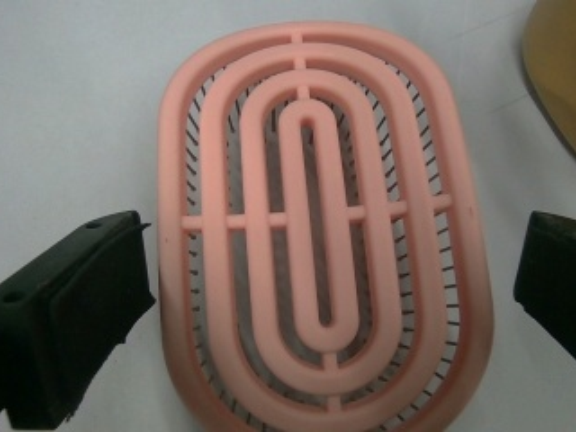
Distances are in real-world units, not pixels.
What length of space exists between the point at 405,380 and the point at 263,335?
0.033m

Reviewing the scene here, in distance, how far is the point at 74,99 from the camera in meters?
0.131

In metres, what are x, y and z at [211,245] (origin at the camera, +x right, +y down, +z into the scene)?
(-0.017, 0.007, 0.089)

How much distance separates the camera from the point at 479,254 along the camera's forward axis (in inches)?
3.42

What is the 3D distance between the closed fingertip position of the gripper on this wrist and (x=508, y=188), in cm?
6.7

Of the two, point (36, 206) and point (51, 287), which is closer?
point (51, 287)

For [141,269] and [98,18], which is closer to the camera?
[141,269]

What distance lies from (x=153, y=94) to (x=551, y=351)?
0.153 metres

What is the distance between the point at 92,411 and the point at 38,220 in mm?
60

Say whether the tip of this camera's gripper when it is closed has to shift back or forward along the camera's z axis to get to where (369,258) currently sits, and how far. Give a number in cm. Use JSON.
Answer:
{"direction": "back", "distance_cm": 2.2}

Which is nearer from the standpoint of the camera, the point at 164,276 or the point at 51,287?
the point at 51,287

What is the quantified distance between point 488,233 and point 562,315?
5.3cm

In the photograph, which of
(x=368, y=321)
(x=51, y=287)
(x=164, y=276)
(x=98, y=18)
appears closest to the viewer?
(x=51, y=287)

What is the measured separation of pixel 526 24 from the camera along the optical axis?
130mm

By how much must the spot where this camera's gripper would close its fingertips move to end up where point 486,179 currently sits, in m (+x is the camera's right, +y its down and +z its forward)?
(0.055, -0.021, 0.017)

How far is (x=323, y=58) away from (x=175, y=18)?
6.6 centimetres

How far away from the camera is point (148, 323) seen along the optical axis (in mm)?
117

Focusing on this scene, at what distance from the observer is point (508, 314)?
0.395 ft

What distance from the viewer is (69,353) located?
0.212 feet

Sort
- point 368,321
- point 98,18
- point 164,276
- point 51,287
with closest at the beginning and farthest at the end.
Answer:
1. point 51,287
2. point 164,276
3. point 368,321
4. point 98,18

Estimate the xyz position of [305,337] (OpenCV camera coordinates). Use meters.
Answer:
(0.004, 0.027, 0.088)

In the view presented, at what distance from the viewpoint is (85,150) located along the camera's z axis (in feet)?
0.420

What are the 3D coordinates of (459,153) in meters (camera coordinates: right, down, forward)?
(0.041, -0.015, 0.091)

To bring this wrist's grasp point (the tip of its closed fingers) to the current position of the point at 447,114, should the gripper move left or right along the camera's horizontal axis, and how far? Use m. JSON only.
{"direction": "right", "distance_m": 0.027}

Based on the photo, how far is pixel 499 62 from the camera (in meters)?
0.139

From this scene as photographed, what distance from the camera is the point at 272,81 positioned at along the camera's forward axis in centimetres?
10.1

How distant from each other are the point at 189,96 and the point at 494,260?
104 mm
